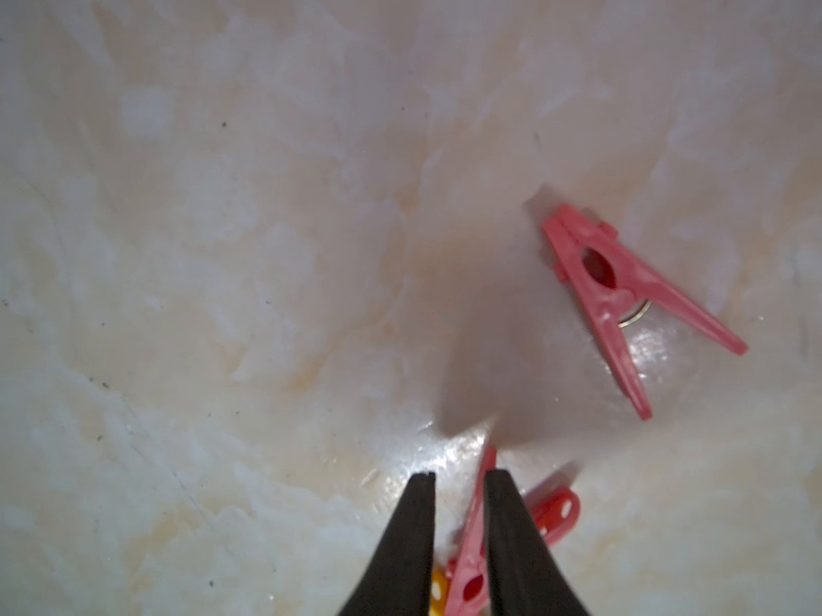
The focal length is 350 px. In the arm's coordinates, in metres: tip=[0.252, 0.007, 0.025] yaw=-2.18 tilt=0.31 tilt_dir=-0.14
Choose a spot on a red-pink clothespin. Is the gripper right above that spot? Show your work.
Red-pink clothespin: pixel (473, 539)
Where the gripper would land: (477, 460)
Gap right in the image ≈ 0.000 m
Gap up in the image ≈ -0.018 m
Image right, in the arm's axes = (cos(yaw), sin(yaw)) = (cos(-2.18), sin(-2.18)) = (-0.572, -0.820)
Image up, in the arm's axes = (-sin(yaw), cos(yaw)) = (0.820, -0.572)
Move = gap right × image right + gap up × image up = 0.000 × (-0.572, -0.820) + (-0.018) × (0.820, -0.572) = (-0.015, 0.010) m
Goal = tip + move = (0.252, 0.007) + (-0.015, 0.010) = (0.237, 0.017) m
Length of the move = √((-0.015)² + 0.010²) = 0.018 m
Lined up (within 0.02 m)? 0.018 < 0.02, so yes
